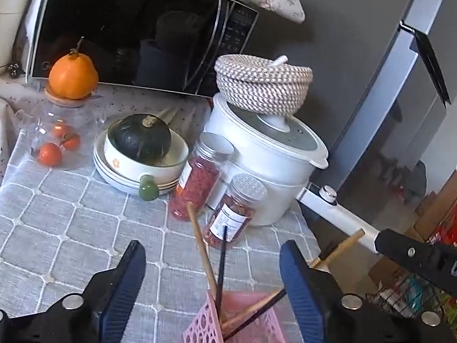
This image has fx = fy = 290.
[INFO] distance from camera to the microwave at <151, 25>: 0.49 metres
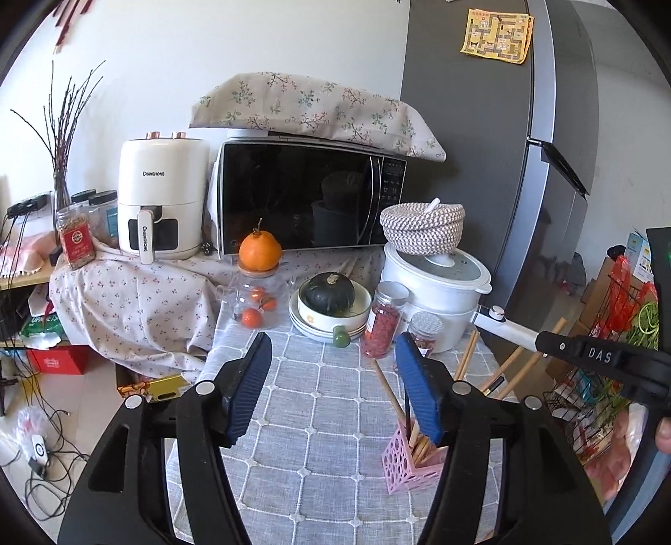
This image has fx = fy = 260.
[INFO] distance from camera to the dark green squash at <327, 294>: 0.50 metres
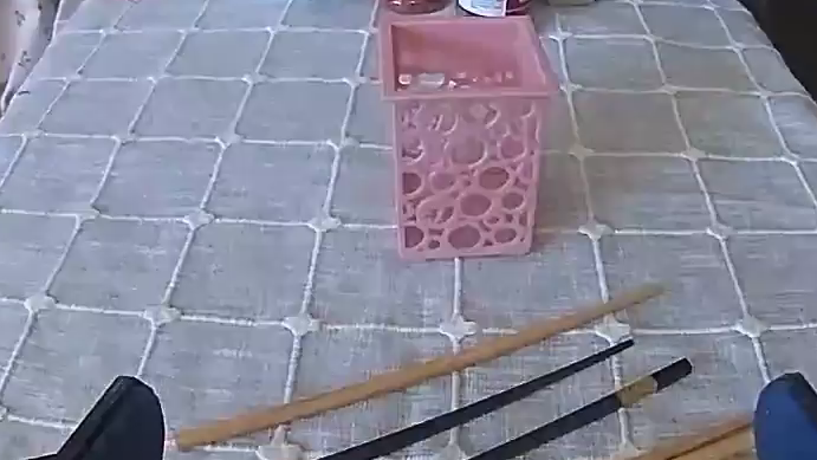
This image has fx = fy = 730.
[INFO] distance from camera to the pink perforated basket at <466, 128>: 0.32 metres
